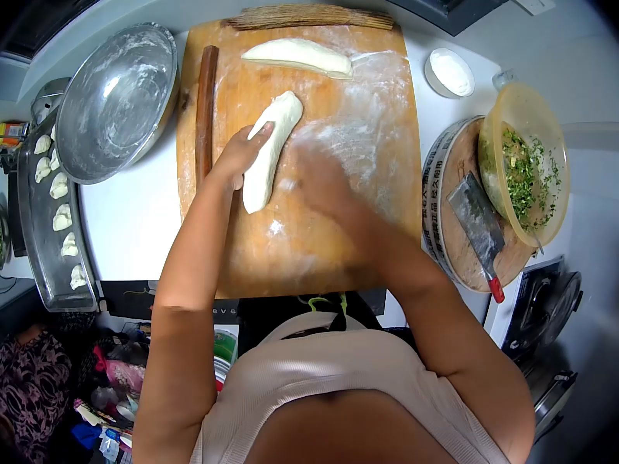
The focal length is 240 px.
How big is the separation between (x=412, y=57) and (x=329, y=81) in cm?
24.7

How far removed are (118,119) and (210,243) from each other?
436 mm

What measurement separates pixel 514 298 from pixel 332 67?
3.025ft

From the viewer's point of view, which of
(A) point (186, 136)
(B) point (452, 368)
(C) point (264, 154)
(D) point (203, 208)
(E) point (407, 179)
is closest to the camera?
(B) point (452, 368)

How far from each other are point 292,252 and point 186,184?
0.825ft

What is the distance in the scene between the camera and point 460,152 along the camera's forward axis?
1.312ft

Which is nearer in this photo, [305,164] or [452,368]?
[452,368]

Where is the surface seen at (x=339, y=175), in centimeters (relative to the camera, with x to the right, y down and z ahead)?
(5.3, -9.9, 41.1)

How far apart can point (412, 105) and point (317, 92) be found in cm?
20.7

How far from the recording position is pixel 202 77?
1.186 feet

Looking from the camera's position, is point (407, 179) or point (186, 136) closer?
point (186, 136)

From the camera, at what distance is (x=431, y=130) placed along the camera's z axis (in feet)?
1.53

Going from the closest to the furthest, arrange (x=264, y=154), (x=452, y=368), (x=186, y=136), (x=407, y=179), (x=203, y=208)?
(x=452, y=368)
(x=203, y=208)
(x=264, y=154)
(x=186, y=136)
(x=407, y=179)

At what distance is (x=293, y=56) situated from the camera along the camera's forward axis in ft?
1.17

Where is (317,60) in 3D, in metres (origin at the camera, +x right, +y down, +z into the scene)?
(0.014, -0.322, 0.364)

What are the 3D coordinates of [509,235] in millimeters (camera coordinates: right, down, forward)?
(511, 1, 453)

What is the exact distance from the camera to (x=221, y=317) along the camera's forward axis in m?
1.32

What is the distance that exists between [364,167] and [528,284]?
81.2 cm

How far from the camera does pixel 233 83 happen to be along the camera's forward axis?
39.3cm

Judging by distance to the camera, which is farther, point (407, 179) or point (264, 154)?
point (407, 179)

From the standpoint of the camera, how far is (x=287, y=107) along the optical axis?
36.7 centimetres

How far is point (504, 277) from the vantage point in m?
0.47

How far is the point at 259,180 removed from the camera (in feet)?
1.22
